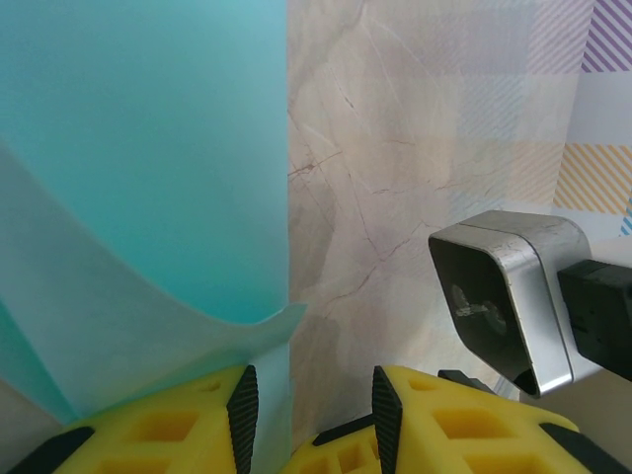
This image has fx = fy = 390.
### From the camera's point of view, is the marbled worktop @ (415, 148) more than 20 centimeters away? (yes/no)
No

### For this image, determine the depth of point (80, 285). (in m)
0.062 meters

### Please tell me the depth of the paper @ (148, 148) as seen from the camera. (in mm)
66 millimeters

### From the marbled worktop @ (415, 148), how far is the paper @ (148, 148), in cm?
10.8 centimeters

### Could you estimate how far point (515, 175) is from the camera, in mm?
292 millimeters

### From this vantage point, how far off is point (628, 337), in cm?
8.0 centimeters

